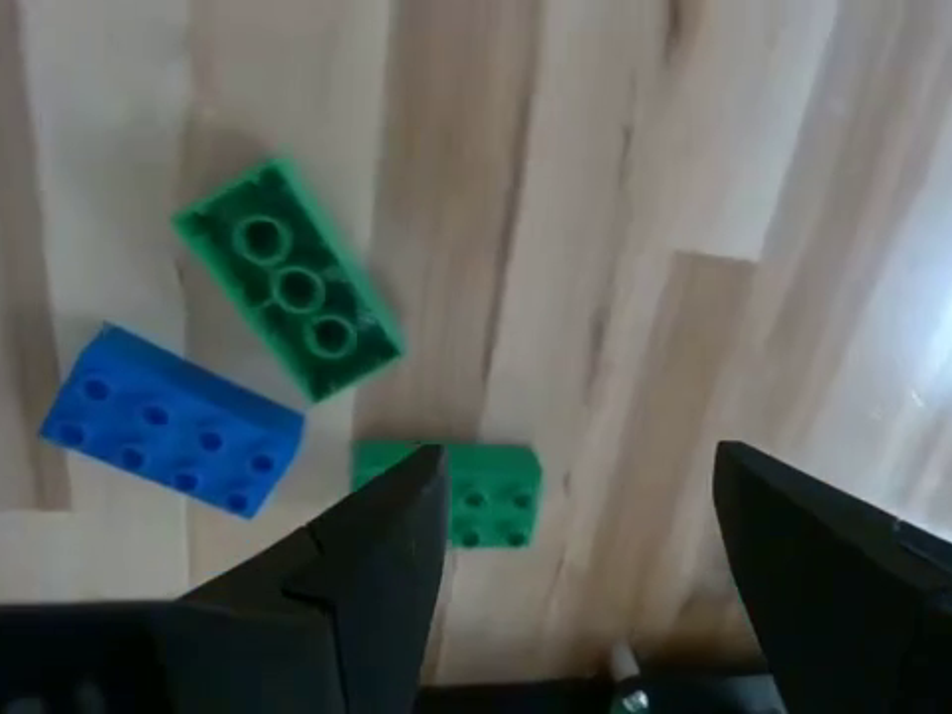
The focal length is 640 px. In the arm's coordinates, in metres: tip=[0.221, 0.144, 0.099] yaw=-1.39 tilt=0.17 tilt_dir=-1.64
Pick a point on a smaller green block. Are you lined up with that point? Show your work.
Smaller green block: at (473, 494)
Where the gripper would land: (507, 283)
Error right in the picture ≈ -0.015 m
Error up in the picture ≈ -0.069 m
Picture right, in the arm's axes = (cos(yaw), sin(yaw)) = (cos(-1.39), sin(-1.39)) = (0.180, -0.984)
Picture up, in the arm's axes = (-sin(yaw), cos(yaw)) = (0.984, 0.180)
Move = error right × picture right + error up × picture up = -0.015 × (0.180, -0.984) + (-0.069) × (0.984, 0.180) = (-0.071, 0.002) m
New position = tip + move = (0.221, 0.144) + (-0.071, 0.002) = (0.150, 0.146) m
Distance to move = √((-0.071)² + 0.002²) = 0.071 m
Lined up (within 0.02 m)? 0.071 ≥ 0.02, so no
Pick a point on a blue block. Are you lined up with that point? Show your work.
Blue block: at (173, 421)
Where the gripper would land: (507, 283)
Error right in the picture ≈ -0.101 m
Error up in the picture ≈ -0.030 m
Picture right, in the arm's axes = (cos(yaw), sin(yaw)) = (cos(-1.39), sin(-1.39)) = (0.180, -0.984)
Picture up, in the arm's axes = (-sin(yaw), cos(yaw)) = (0.984, 0.180)
Move = error right × picture right + error up × picture up = -0.101 × (0.180, -0.984) + (-0.030) × (0.984, 0.180) = (-0.048, 0.094) m
New position = tip + move = (0.221, 0.144) + (-0.048, 0.094) = (0.173, 0.238) m
Distance to move = √((-0.048)² + 0.094²) = 0.106 m
Lined up (within 0.02 m)? 0.106 ≥ 0.02, so no
